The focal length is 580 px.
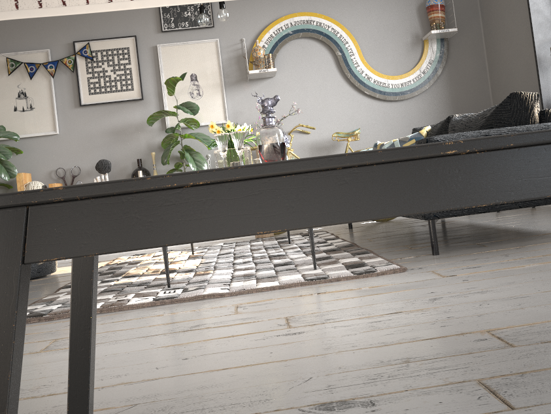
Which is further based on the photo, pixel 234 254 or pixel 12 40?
pixel 12 40

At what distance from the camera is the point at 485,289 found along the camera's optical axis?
1.96 meters

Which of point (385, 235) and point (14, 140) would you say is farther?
point (14, 140)

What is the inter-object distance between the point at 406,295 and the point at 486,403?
100 cm

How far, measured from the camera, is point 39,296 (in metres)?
3.17

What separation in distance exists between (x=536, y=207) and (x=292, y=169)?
461cm

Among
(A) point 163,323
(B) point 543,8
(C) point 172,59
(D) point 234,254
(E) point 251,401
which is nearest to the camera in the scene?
(E) point 251,401

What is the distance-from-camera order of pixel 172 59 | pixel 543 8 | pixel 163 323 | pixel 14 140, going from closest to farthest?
1. pixel 163 323
2. pixel 543 8
3. pixel 14 140
4. pixel 172 59

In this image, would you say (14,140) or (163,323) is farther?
(14,140)

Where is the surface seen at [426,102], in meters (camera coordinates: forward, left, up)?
(5.55, -1.47, 1.02)

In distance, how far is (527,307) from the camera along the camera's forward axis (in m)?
1.65

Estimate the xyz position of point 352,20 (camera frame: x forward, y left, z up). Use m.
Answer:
(5.48, -0.75, 1.80)

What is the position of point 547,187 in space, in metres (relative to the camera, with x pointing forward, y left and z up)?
(0.77, -0.37, 0.03)

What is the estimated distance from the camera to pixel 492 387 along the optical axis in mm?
1113

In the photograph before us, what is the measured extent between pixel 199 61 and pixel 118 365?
4.19 metres

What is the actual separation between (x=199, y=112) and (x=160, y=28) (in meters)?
0.87

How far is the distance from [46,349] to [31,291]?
66.1 inches

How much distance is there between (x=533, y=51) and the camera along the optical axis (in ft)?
15.4

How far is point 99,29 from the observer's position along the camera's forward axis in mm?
5339

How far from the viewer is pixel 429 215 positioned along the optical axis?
281cm

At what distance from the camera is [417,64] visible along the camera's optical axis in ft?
18.1

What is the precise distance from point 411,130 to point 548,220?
1984 millimetres

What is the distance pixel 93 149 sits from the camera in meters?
5.36
